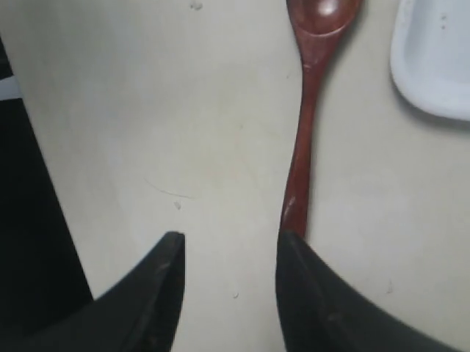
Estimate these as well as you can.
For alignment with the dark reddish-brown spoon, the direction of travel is right.
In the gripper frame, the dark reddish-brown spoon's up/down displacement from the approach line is 74 millimeters up.
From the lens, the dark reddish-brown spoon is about 187 millimeters away.
